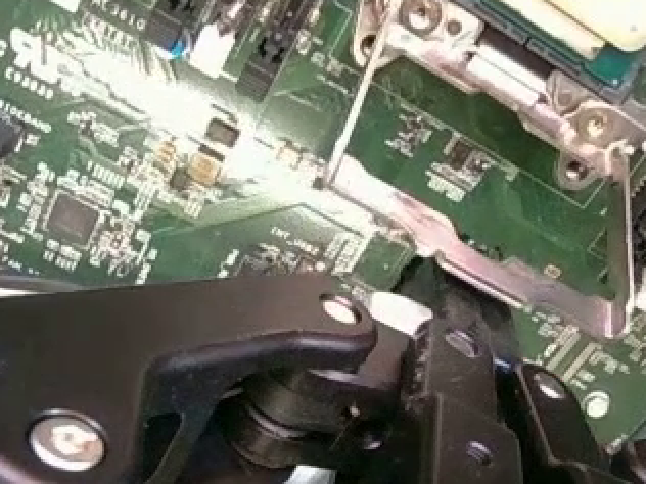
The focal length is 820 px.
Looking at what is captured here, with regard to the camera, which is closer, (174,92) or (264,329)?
(264,329)

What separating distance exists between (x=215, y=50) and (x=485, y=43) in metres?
0.057

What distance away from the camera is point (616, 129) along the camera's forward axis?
0.601 ft

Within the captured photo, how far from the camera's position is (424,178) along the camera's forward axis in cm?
19.7

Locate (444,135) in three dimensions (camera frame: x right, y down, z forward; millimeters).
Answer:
(29, -25, 193)

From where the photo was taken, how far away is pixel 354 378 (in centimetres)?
11.1

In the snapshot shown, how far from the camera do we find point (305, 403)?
0.108m

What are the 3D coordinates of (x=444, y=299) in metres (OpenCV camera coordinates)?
(0.022, 0.010, 0.144)

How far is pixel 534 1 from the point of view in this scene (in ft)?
0.562

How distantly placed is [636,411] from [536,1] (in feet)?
0.385

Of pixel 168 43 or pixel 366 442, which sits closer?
pixel 366 442

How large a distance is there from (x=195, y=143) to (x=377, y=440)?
0.106 m

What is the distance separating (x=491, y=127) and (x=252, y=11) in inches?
2.33

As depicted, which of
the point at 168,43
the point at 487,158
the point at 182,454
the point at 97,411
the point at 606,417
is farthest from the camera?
the point at 606,417

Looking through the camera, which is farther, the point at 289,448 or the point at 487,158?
the point at 487,158

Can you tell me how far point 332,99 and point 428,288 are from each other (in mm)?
61

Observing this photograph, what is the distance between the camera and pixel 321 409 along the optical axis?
0.360ft

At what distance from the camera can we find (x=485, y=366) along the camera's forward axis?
12.1cm

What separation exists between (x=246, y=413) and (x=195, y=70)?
0.106 m

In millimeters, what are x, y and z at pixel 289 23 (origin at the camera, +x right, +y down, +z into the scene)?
(-7, -47, 183)

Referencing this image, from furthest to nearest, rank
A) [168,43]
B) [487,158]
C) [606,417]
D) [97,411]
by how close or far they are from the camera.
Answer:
[606,417] → [487,158] → [168,43] → [97,411]

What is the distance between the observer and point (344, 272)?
210 mm

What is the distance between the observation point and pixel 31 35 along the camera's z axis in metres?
0.192
